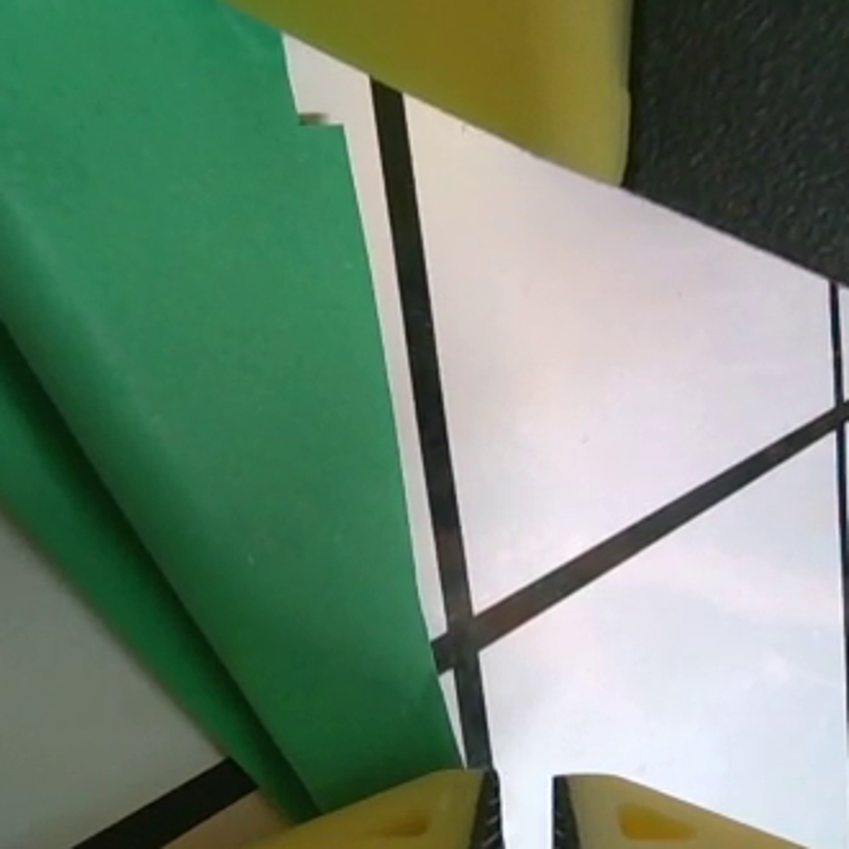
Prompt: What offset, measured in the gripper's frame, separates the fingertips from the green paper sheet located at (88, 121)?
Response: 3 cm left, 6 cm up, 0 cm forward

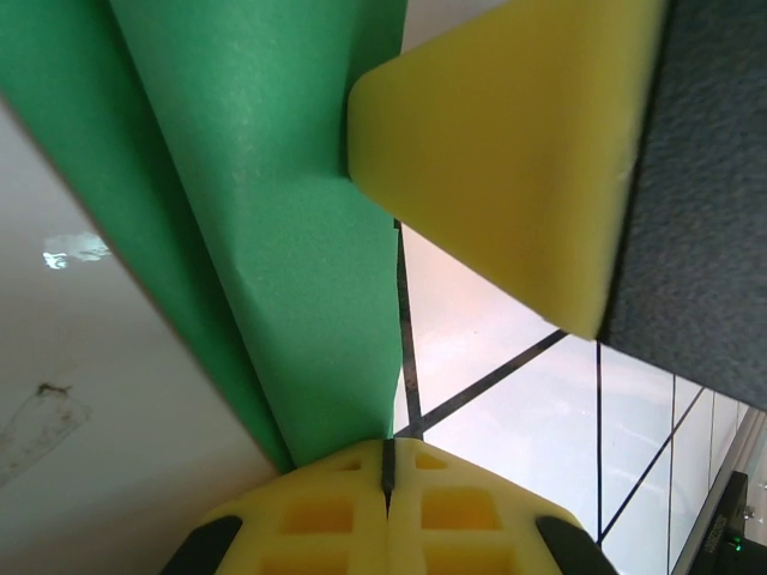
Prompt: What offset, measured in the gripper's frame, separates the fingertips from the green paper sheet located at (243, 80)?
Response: 2 cm left, 7 cm up, 1 cm back

